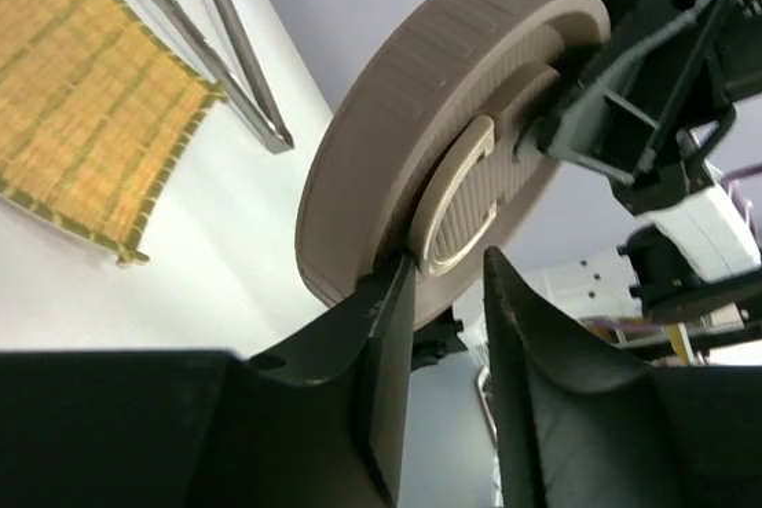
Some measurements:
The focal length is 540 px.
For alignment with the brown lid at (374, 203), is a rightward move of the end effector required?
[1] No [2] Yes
1
